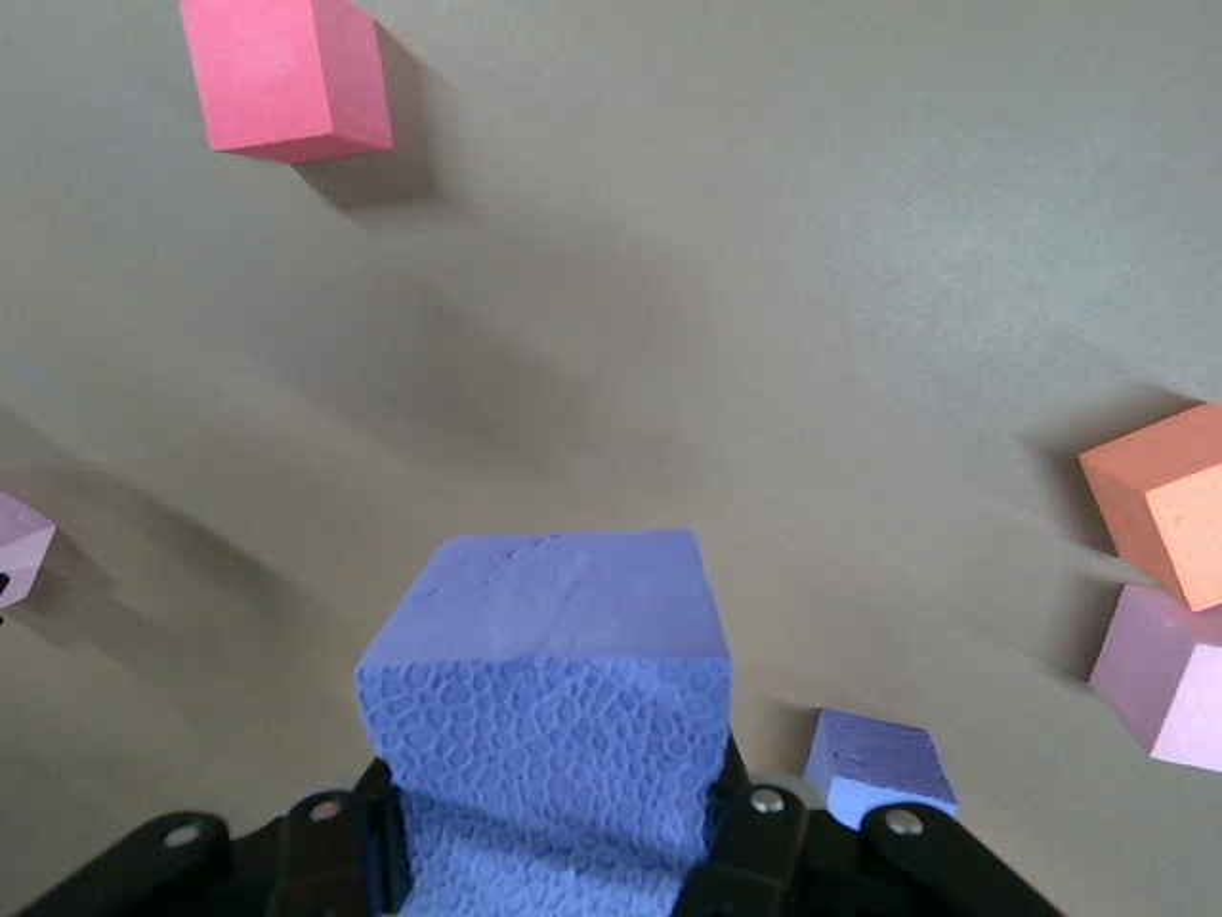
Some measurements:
Should the photographer's focus distance for the purple block at pixel column 545, row 679 be set nearer or farther compared with that for the salmon-pink block at pixel column 291, row 81?
Answer: Nearer
If the pink block at pixel column 1156, row 677 and the salmon-pink block at pixel column 291, row 81 swapped places, on which side of the pink block at pixel column 1156, row 677 would the salmon-pink block at pixel column 291, row 81 then be in the image, right or left?
Answer: Right
With a depth crop keeping only points farther than some threshold, which of the pink block at pixel column 1156, row 677 or the purple block at pixel column 545, row 679 could be kept while the other is removed?
Answer: The pink block
A guess about which side of the purple block at pixel column 545, row 679 the pink block at pixel column 1156, row 677 is on turned out incorrect. Which side was guessed, right or left?
Answer: Left
Suppose a gust pushed the purple block at pixel column 545, row 679 leftward in the camera's view. Would that bring it nearer to the salmon-pink block at pixel column 291, row 81 side to side?
Answer: Yes
